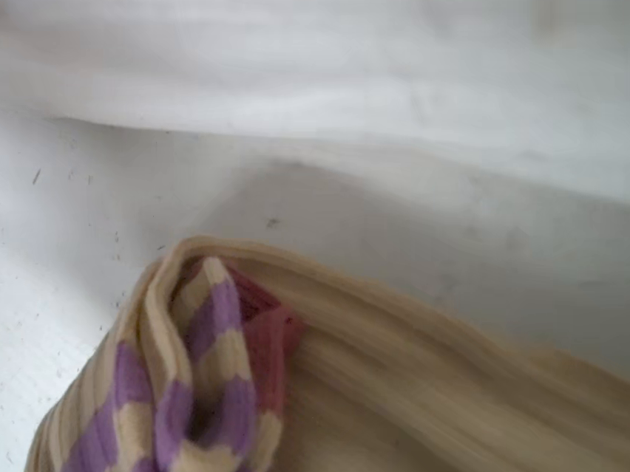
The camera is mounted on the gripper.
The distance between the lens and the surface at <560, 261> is 12.0 centimeters.
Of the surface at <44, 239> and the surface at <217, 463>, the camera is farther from the surface at <44, 239>.
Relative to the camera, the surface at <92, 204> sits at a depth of 18.8 centimeters.
